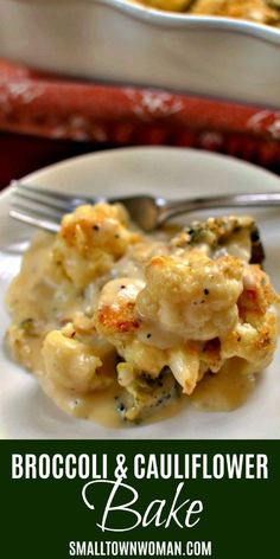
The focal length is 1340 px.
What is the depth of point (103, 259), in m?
0.57
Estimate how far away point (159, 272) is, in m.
0.51
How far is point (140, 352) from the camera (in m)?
0.51
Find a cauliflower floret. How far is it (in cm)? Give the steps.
Position in the image: (192, 295)
Edges: (137, 299), (241, 291)
Span in the image = √((241 − 137)² + (299 − 291)²) = 104 px
Physical span ≈ 4.0 cm
Distance = focal length × physical span ÷ span in the image = 1340 × 4.0 ÷ 104 = 51.5 cm
